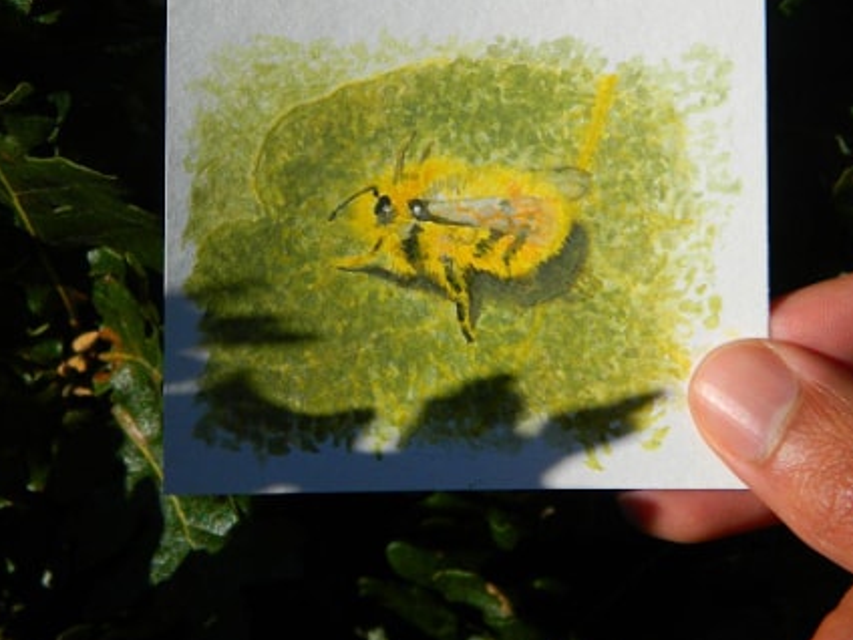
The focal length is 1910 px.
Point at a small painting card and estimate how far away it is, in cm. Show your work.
Pixel: (459, 232)
Endpoints: (169, 292), (761, 172)
Apparent span = sqrt((761 - 169)**2 + (292 - 172)**2) = 604 px
True span ~ 8.9 cm
Depth = focal length * true span / apparent span = 1910 * 8.9 / 604 = 28.1 cm
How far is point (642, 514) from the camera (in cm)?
31.1
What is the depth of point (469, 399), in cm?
28.2
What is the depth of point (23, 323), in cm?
30.8
